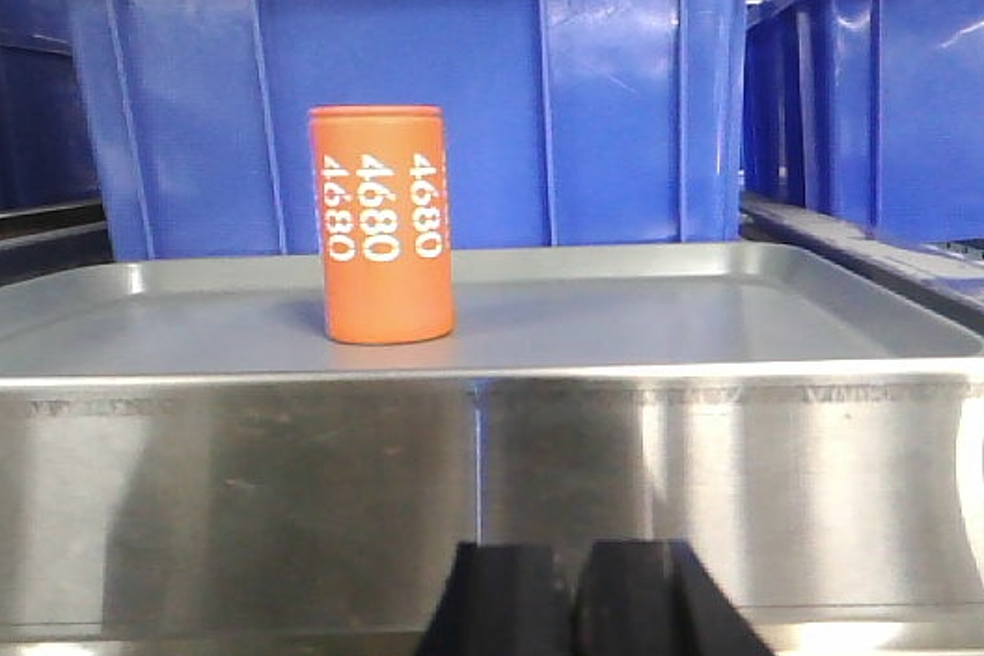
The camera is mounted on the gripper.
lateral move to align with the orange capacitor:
left by 6 centimetres
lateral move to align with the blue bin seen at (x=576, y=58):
right by 1 centimetre
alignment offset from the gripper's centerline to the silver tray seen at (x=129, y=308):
left by 19 centimetres, then down by 6 centimetres
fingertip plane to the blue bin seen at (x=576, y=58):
38 centimetres
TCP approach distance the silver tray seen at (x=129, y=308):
30 centimetres
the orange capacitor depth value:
31 centimetres
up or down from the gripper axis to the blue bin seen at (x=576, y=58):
up
